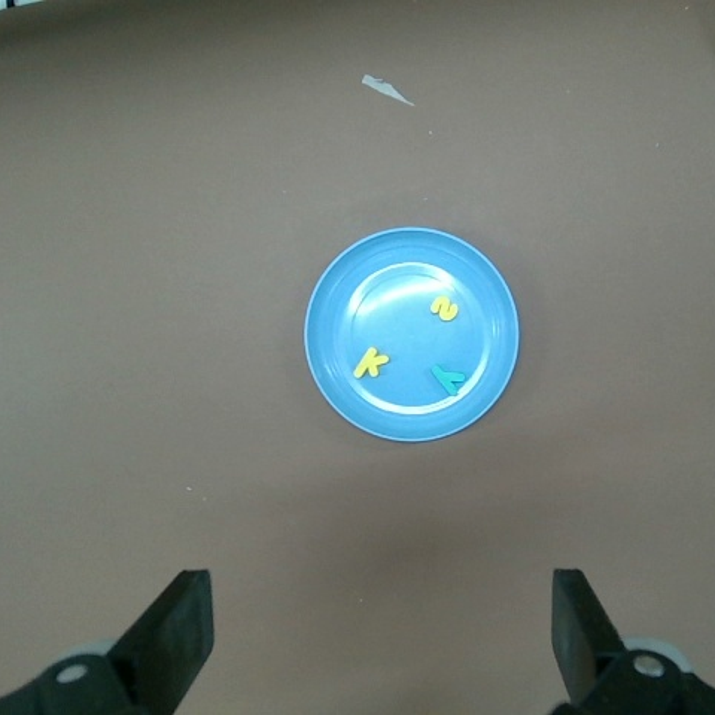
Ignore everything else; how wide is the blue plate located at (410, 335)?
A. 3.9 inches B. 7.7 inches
B.
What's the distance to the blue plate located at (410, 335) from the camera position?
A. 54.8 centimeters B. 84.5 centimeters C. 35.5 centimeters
A.
